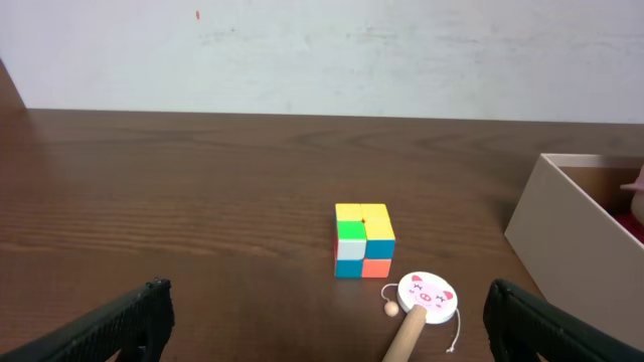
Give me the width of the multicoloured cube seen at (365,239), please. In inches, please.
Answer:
Looks like 2.0 inches.
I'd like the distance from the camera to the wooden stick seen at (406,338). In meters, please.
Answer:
About 0.245 meters from the camera.
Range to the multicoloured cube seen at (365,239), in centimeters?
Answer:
Estimated at 27.9 centimeters.
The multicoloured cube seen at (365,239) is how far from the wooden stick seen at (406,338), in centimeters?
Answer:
~8.1 centimeters
